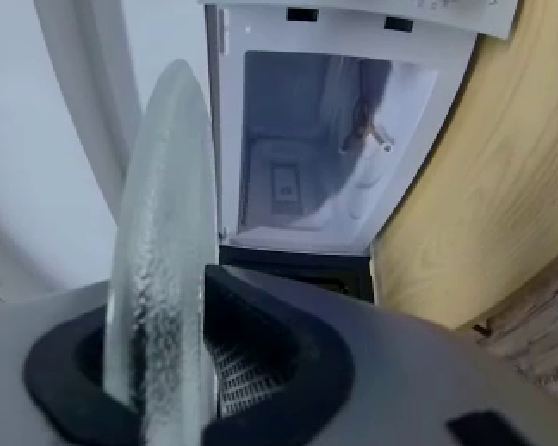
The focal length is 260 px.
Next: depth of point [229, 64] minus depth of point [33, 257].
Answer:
My estimate is -57.5 inches.
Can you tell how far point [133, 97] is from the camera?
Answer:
25.9 inches, roughly.
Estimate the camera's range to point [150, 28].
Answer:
It's about 19.0 inches away.
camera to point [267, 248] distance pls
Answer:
Close to 16.5 inches.
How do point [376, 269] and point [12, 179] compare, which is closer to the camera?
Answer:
Point [376, 269] is the nearer one.
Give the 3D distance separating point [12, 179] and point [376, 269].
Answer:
Estimated: 57.0 inches.
